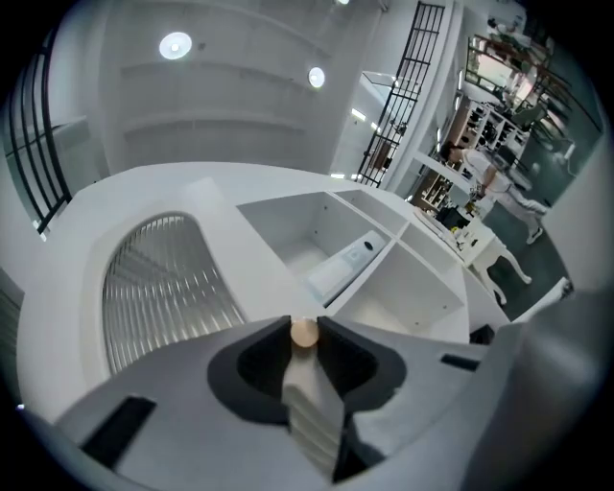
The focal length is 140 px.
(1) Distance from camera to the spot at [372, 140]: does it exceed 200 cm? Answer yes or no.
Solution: Yes.
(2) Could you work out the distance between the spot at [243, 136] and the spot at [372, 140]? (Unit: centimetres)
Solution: 370.3
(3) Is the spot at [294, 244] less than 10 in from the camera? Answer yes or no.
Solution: No.
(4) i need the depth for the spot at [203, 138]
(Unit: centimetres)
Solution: 263.6
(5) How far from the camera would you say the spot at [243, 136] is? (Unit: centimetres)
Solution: 322.6
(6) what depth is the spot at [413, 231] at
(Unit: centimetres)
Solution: 57.8
